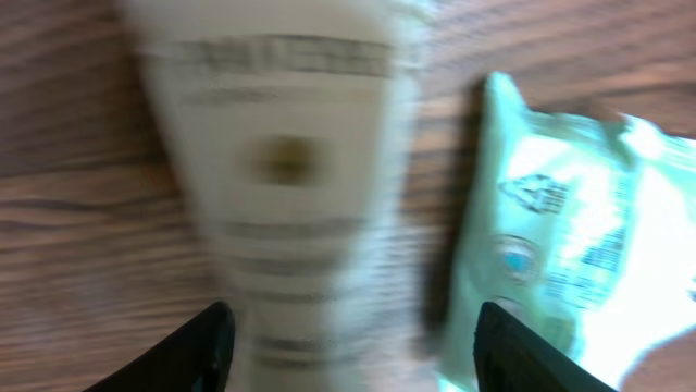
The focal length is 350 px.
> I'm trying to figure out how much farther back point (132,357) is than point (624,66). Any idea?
approx. 0.035 metres
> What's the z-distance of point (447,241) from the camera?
approx. 0.119 metres
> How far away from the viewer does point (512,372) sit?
approx. 0.074 metres
